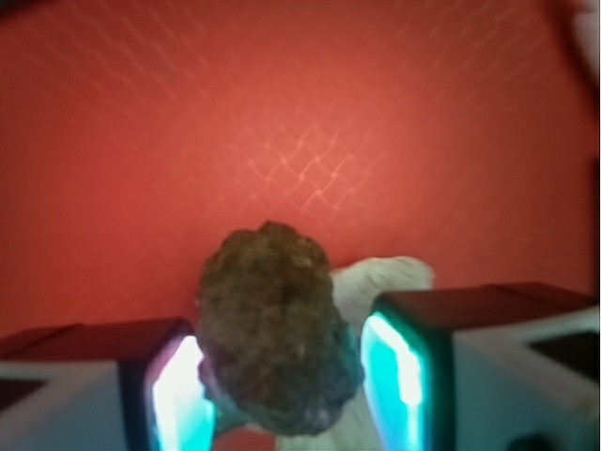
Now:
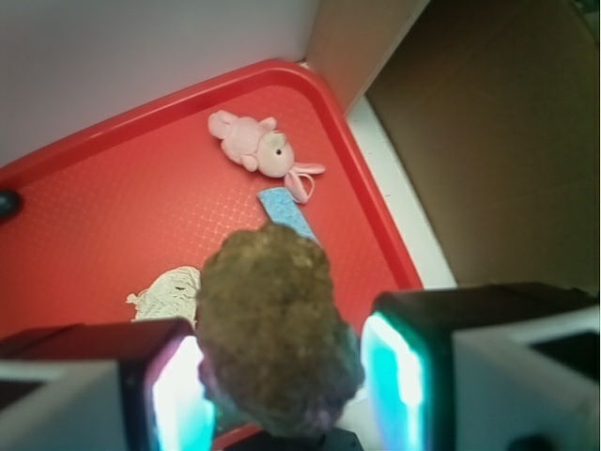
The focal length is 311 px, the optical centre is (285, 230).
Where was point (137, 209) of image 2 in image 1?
[325, 82]
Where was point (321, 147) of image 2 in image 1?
out of view
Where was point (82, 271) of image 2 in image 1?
[153, 181]
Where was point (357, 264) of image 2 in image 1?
out of view
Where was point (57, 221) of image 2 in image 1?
[133, 48]
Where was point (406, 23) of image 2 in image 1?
out of view
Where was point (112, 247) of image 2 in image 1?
[239, 150]
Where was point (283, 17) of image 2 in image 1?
out of view
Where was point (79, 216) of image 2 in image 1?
[185, 52]
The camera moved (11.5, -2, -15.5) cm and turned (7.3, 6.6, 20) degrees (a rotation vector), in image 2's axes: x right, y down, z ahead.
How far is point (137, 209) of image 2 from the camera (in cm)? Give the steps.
Same point in image 1: (325, 82)
Lens distortion: small
Corrected for the turn = (325, 82) rotated by (-7.3, -6.6, -20) degrees = (245, 129)
Parallax in x = 245 - 137 = 108 px
Pixels from centre = 245 - 285 = -40 px
Depth = (focal length · move right - pixels from centre · move ahead) / parallax = (311 · 11.5 - (-40) · (-15.5)) / 108 = (3576.5 - 620) / 108 = 2956.5 / 108 = 27.4 cm
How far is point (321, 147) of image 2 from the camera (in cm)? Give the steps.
Same point in image 1: out of view, so can't triangulate
Depth ≈ 29.1 cm
